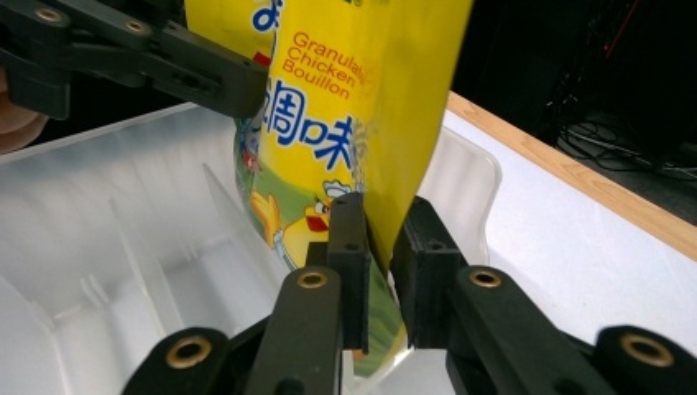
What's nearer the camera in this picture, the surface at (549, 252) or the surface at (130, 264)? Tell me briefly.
Looks like the surface at (130, 264).
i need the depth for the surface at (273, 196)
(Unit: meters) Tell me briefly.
About 0.132 meters from the camera.
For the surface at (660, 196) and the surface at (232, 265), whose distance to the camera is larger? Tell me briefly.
The surface at (660, 196).
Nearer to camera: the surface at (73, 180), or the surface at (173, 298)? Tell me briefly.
That's the surface at (73, 180).
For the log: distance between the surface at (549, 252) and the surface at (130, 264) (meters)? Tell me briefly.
It comes to 0.262 meters.
